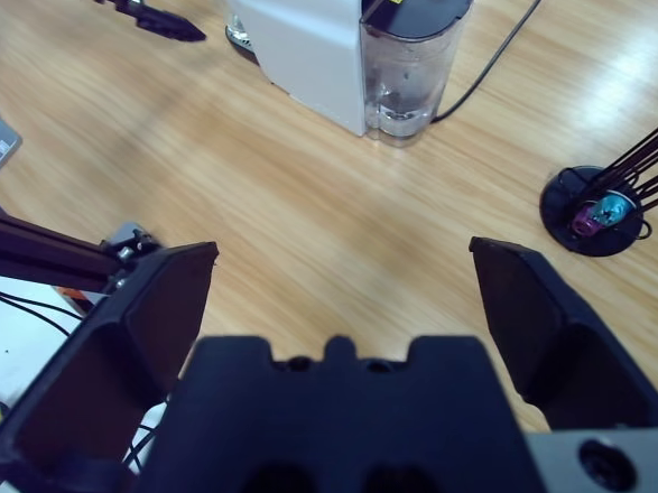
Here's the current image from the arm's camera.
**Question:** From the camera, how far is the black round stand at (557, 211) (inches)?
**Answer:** 14.9 inches.

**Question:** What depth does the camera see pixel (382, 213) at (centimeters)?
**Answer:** 41.7 centimeters.

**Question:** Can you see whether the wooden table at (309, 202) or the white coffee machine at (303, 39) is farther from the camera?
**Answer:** The wooden table.

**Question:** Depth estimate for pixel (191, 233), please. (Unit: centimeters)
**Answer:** 44.6 centimeters.

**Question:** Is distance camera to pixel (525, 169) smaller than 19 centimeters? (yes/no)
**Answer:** No.

